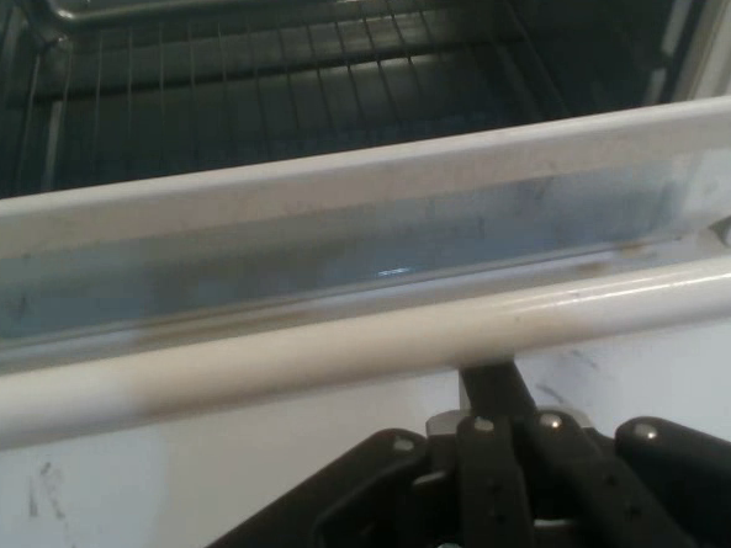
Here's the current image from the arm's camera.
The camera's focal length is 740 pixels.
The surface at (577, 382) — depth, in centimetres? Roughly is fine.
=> It's about 44 cm away.
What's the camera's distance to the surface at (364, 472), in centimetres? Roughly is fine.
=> Around 12 cm.
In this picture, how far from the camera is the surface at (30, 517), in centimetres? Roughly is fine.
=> Approximately 39 cm.
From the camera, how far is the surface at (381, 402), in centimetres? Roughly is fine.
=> That's 43 cm.
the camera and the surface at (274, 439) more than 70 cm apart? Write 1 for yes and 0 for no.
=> 0
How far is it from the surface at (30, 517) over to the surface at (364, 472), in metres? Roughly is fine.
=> 0.33 m
